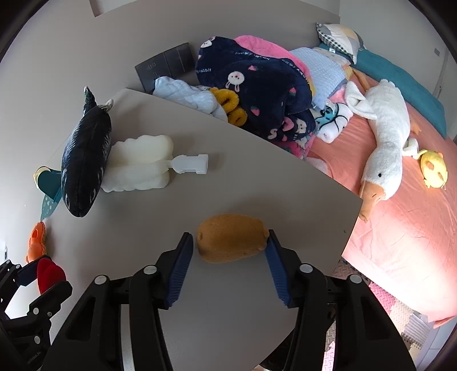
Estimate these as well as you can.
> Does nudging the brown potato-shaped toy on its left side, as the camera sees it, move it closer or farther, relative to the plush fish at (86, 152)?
farther
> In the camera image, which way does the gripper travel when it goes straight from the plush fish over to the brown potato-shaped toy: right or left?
right
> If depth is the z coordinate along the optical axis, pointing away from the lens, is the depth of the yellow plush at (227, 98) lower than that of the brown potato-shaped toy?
no
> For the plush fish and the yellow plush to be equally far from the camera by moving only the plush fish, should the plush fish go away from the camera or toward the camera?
away from the camera
